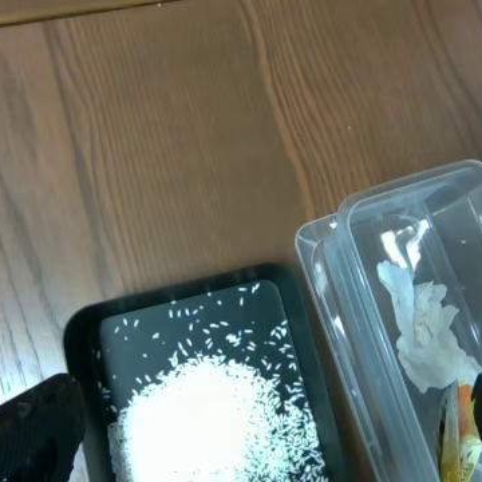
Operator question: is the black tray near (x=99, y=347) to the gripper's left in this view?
yes
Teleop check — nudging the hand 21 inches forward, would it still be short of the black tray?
no
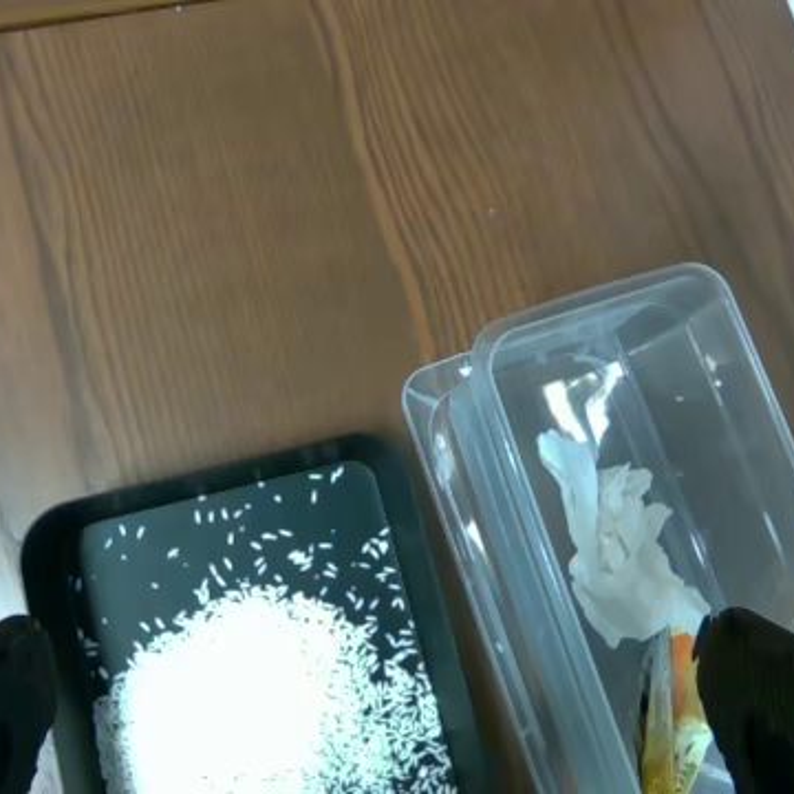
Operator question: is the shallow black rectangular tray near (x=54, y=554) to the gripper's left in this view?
yes
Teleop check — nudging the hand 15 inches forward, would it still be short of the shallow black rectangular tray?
no
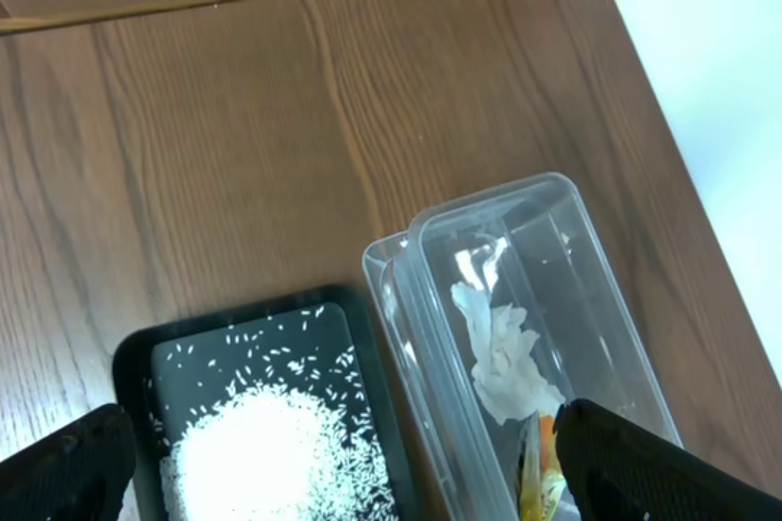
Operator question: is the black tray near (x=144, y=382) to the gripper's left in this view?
yes
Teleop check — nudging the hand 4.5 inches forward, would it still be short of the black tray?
yes
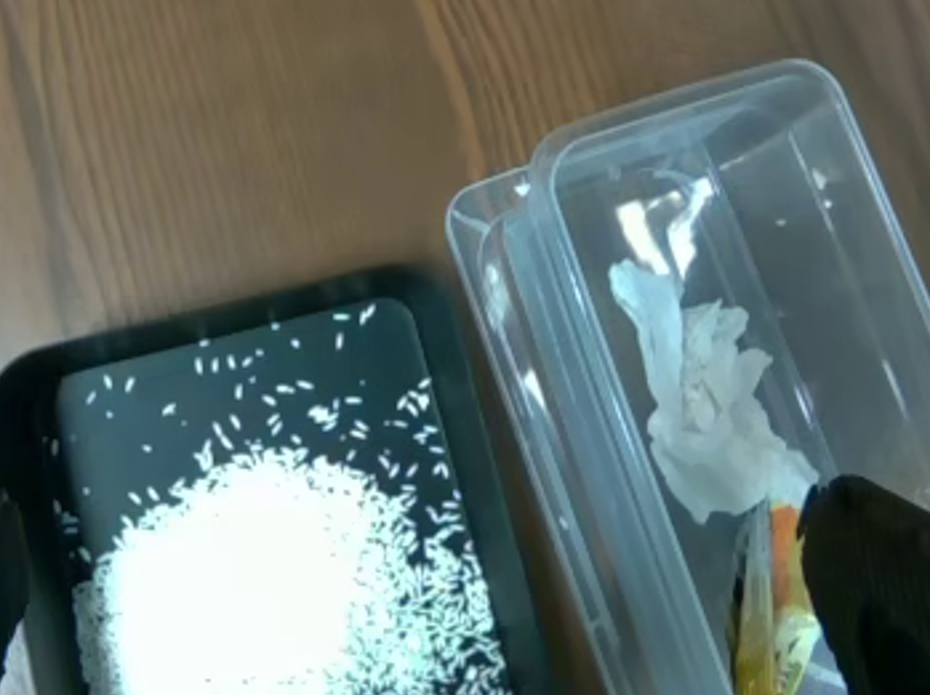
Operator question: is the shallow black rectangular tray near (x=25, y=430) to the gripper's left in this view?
yes
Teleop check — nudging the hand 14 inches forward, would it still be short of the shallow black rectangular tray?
no
